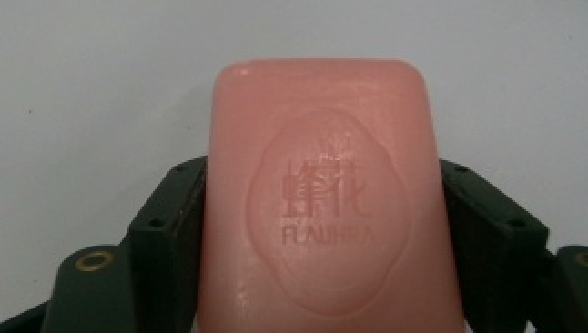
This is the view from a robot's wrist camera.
For this image, determine the depth of pixel (x=414, y=170).
8.3 centimetres
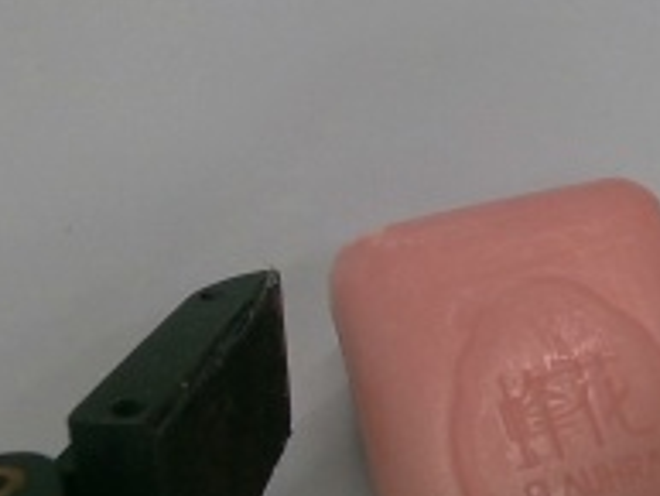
For this image, determine the depth of pixel (x=189, y=135).
15.8 centimetres
